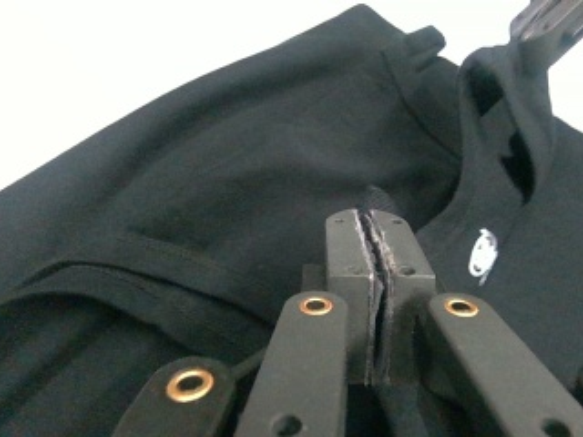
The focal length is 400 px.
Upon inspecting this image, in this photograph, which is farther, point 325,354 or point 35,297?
point 35,297

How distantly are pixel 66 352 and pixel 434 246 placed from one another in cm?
15.3

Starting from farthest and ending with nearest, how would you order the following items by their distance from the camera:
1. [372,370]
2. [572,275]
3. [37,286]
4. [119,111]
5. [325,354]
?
[119,111] → [572,275] → [37,286] → [372,370] → [325,354]

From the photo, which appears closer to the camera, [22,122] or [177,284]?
[177,284]

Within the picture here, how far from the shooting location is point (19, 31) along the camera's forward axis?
26.3cm

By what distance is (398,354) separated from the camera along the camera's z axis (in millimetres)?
84

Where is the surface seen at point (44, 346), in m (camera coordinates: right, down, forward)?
(-0.089, 0.047, 0.151)

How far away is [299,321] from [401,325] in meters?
0.026

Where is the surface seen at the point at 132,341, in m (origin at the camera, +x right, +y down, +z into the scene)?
(-0.061, 0.047, 0.157)

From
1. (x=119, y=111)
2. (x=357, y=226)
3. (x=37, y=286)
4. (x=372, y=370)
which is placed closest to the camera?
(x=372, y=370)

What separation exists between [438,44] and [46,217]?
0.974 feet

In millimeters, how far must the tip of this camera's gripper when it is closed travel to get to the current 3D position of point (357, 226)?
9

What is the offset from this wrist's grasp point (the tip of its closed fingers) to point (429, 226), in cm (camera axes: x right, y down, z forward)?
(4.3, -0.4, 6.5)

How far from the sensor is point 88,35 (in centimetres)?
27.2

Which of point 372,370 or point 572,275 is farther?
point 572,275

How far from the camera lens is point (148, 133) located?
0.200 m

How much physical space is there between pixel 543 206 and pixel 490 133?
0.070 m

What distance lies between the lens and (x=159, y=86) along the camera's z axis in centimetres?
25.3

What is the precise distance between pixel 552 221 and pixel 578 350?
0.259 feet

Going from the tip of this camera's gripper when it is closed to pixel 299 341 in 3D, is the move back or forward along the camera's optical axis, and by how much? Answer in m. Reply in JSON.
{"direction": "back", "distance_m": 0.048}

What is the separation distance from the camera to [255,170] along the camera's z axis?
8.64 inches

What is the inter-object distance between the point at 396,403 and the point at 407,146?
0.536ft

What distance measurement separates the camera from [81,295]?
157 millimetres

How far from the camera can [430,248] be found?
17.4cm

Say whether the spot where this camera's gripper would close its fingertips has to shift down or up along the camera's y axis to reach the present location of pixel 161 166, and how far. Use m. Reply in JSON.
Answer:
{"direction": "up", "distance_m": 0.033}

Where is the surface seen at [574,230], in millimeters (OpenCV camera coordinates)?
(171, 7, 222)

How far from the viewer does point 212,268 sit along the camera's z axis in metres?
0.179
